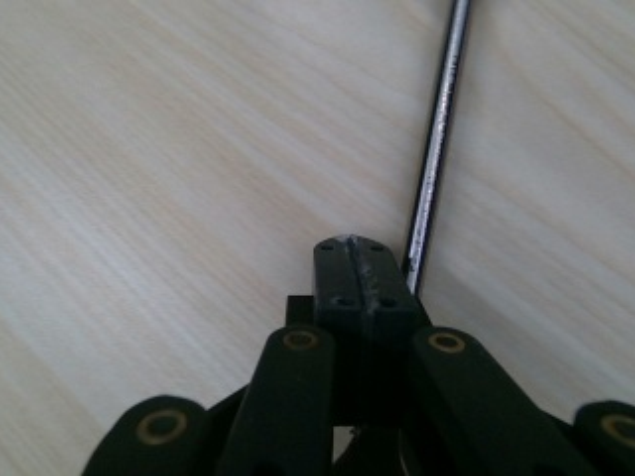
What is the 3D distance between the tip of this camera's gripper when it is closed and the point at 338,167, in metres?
0.03

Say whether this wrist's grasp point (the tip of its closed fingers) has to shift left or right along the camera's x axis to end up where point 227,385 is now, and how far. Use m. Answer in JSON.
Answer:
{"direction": "left", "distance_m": 0.029}

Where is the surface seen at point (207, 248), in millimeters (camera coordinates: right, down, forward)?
(-30, 3, 119)

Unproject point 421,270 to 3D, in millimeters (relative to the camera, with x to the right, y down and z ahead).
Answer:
(27, 8, 113)

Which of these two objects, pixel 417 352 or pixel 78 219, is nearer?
pixel 417 352

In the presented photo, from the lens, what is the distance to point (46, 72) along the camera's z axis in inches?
5.09

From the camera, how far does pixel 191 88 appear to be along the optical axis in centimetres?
12.5

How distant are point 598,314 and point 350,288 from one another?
7.2 centimetres

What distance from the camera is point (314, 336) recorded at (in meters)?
0.07

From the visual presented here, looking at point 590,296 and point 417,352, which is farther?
point 590,296

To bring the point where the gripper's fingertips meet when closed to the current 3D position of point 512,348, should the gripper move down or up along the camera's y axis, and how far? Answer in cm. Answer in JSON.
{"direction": "down", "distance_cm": 2.1}

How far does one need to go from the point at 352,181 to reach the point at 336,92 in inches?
1.04

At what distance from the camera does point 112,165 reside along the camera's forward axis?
0.12 m

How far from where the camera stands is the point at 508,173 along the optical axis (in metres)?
0.12

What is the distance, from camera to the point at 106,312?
0.12m

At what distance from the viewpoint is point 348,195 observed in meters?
0.12

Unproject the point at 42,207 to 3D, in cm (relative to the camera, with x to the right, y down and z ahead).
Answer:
(-8.1, -0.9, 12.4)

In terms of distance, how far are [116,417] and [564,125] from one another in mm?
144

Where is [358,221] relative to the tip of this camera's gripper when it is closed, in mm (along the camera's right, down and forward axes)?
(5, -11, 4)

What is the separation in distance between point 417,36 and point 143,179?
0.289 feet

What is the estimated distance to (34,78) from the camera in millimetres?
129

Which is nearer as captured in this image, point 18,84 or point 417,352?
point 417,352

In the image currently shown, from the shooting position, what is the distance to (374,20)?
4.88 inches

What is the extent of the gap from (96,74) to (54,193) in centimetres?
3.8

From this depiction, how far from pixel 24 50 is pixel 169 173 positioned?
6.4 cm
